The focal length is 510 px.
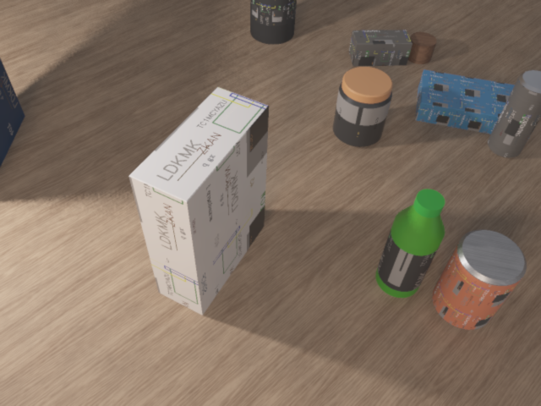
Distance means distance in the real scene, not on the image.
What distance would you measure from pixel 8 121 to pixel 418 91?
0.68 metres

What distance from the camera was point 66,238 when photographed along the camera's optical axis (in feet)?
2.25

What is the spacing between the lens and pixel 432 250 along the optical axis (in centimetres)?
57.3

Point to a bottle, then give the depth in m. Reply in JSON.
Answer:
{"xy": [412, 245], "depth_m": 0.565}

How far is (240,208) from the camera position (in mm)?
595

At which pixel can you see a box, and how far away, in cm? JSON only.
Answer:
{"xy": [379, 47], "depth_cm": 93.7}

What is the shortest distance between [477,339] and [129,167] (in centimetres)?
53.3

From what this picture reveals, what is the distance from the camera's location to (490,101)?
850 mm

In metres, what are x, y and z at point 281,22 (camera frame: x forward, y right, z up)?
(0.969, 0.020, 0.341)

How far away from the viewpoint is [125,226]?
70.4cm

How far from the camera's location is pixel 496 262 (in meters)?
0.55

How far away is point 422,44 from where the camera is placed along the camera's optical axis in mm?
951

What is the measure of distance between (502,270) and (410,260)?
96 mm

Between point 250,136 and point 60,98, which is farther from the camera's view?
point 60,98

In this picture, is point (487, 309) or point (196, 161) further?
point (487, 309)

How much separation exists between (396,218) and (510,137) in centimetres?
32.2

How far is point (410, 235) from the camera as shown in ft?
1.85

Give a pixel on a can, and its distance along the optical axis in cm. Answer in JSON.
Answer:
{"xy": [517, 117], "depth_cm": 75.6}

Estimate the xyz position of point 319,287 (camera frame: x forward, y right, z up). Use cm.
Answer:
(65.3, 6.3, -10.7)
